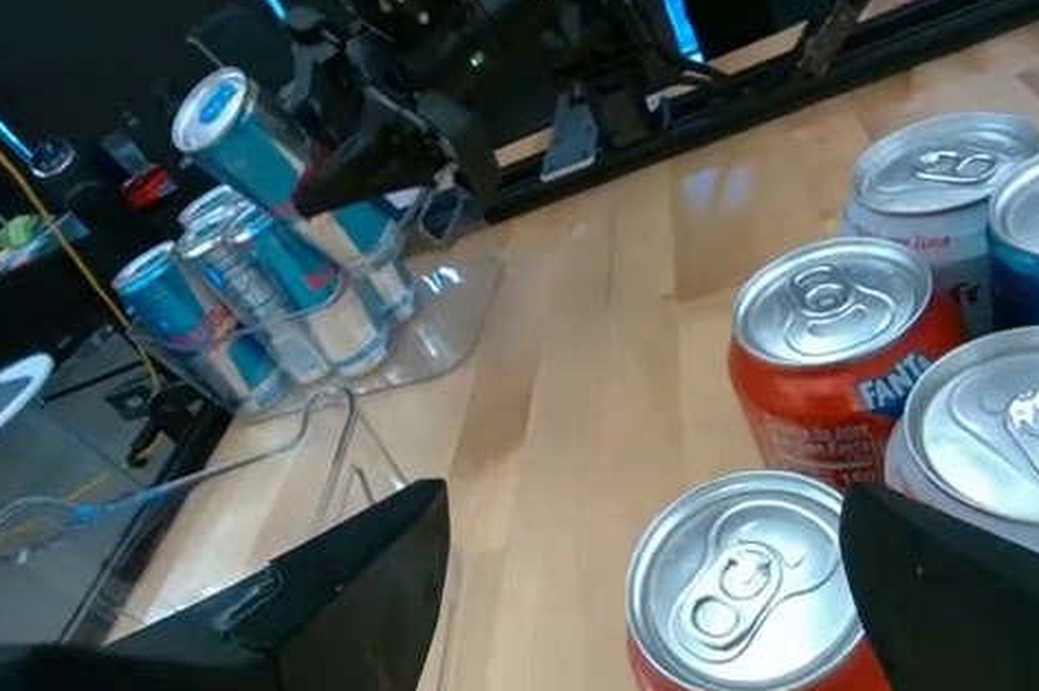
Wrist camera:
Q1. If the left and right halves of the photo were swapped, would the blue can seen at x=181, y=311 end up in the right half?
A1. Yes.

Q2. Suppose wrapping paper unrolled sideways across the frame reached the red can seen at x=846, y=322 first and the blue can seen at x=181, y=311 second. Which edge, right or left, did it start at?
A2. Right.

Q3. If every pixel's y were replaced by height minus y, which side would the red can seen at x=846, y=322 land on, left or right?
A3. Right.

